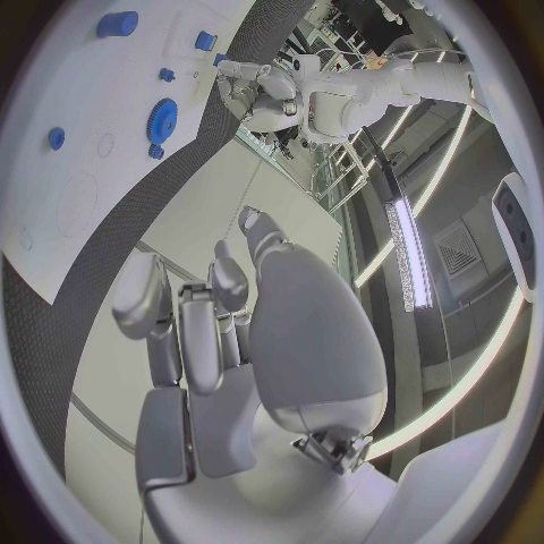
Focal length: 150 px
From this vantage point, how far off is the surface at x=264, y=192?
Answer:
It's roughly 87.0 cm from the lens.
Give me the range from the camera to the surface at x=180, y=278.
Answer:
The depth is 73.3 cm.
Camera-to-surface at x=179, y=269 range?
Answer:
Estimated at 73.4 cm.
